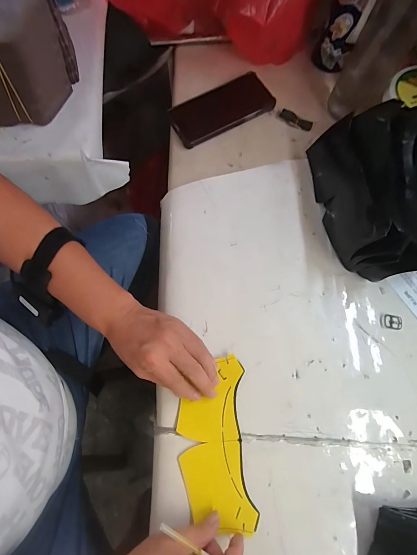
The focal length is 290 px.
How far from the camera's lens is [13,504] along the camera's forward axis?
0.233 meters

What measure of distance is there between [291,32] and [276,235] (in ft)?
1.162

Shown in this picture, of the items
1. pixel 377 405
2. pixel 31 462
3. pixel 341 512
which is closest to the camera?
pixel 31 462

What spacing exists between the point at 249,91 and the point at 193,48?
0.205m

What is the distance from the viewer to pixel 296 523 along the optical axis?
0.305 m

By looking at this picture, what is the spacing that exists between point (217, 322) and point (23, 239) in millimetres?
258

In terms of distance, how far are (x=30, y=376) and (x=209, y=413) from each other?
0.223 meters

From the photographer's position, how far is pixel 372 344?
15.96 inches

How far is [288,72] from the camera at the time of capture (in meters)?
0.635

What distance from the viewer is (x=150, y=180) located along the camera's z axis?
32.02 inches

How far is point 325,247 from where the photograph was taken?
46.7 cm

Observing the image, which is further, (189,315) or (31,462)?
(189,315)

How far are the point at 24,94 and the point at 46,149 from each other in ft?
0.217

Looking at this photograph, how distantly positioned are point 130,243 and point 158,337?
0.703 ft

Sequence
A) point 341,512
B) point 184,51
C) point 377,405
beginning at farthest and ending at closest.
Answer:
point 184,51
point 377,405
point 341,512

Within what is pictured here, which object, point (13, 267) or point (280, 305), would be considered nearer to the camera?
point (13, 267)

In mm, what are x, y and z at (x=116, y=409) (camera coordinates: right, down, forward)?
(-333, 490, 937)

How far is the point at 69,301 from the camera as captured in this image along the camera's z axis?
33.6cm

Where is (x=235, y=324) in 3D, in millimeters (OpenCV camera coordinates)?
(35, 73, 396)

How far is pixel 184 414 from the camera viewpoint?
0.338 m

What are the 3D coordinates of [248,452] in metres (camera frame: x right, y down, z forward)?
(0.050, 0.223, 0.329)

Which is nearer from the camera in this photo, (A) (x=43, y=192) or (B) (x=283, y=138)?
(A) (x=43, y=192)

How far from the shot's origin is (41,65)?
1.443 ft
